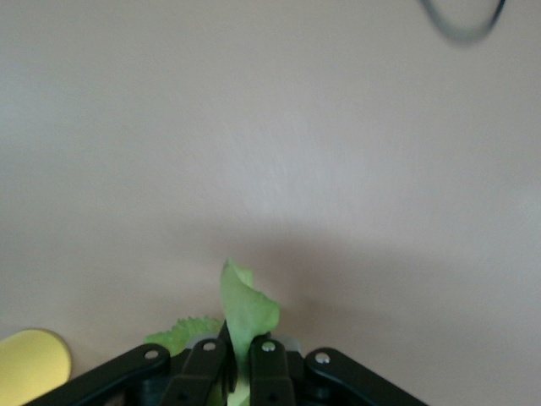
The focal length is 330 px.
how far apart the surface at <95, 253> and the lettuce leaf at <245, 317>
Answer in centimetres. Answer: ~21.0 cm
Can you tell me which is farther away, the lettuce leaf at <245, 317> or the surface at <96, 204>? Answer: The surface at <96, 204> sits farther back.
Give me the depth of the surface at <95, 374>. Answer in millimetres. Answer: Its depth is about 102 mm.
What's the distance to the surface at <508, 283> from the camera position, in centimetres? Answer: I'd estimate 25.7 cm.
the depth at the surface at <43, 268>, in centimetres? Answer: Depth: 28.6 cm.
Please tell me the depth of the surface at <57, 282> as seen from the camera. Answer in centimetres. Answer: The camera is 28.5 cm from the surface at <57, 282>.
